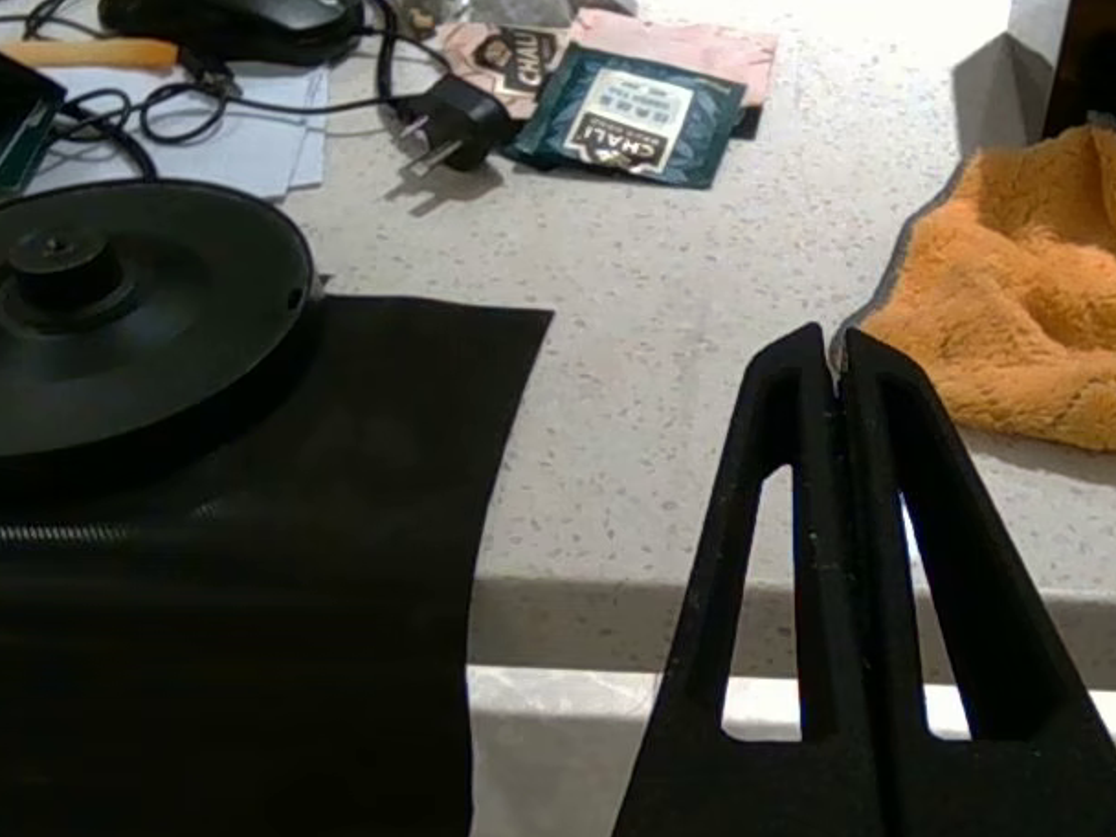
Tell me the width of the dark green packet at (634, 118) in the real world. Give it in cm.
7.5 cm wide.
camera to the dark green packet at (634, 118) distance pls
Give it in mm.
The camera is 468 mm from the dark green packet at (634, 118).
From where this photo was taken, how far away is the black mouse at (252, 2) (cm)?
Roughly 49.9 cm.
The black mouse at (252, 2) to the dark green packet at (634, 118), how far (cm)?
Estimated: 17.2 cm.
